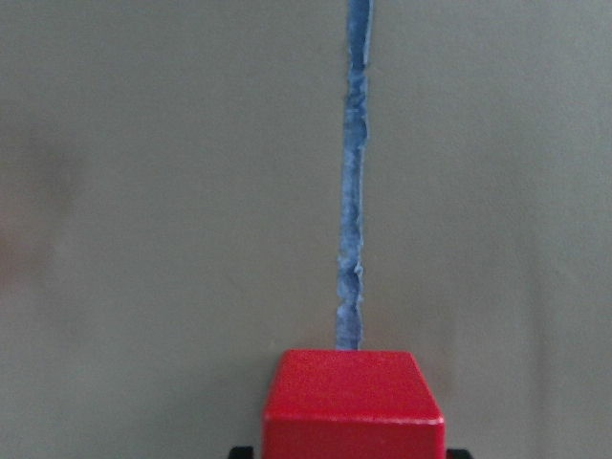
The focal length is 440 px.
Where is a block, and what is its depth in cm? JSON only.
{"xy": [338, 404], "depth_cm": 12.6}
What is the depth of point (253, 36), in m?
0.163
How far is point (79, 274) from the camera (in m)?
0.176
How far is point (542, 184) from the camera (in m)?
0.160
